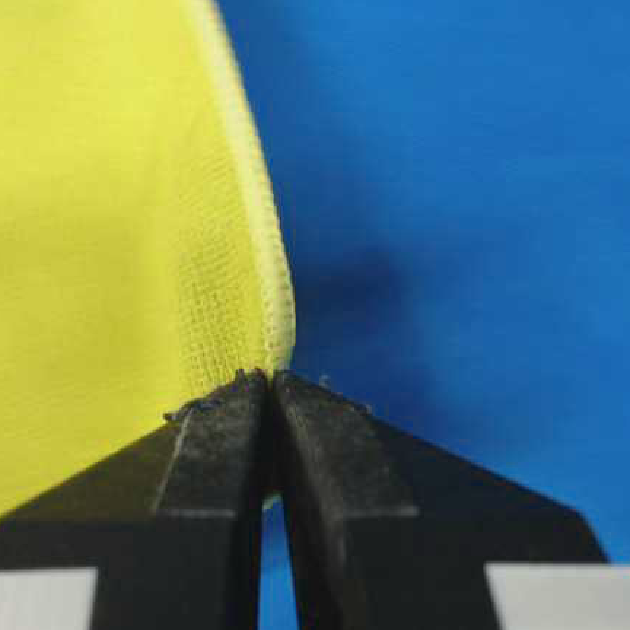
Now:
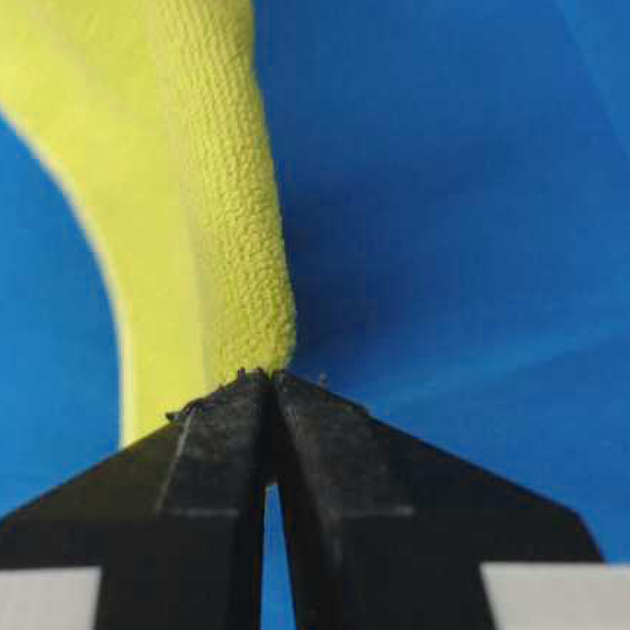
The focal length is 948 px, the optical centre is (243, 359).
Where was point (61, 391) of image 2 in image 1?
out of view
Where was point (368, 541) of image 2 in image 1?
on the gripper
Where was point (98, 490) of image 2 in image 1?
on the gripper
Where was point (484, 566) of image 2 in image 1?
on the gripper
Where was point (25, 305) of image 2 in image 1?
out of view
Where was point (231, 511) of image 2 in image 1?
on the gripper
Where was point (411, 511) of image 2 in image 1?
on the gripper
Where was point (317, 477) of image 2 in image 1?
on the gripper
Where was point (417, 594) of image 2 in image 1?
on the gripper
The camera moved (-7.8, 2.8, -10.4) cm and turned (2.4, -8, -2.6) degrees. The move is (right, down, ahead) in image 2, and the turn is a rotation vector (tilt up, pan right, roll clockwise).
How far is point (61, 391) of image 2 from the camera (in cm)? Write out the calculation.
In image 1: out of view, so can't triangulate
Estimated depth ≈ 33.8 cm
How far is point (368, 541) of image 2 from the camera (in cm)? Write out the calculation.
In image 1: it moves with the camera, so can't triangulate
Estimated depth ≈ 8.5 cm
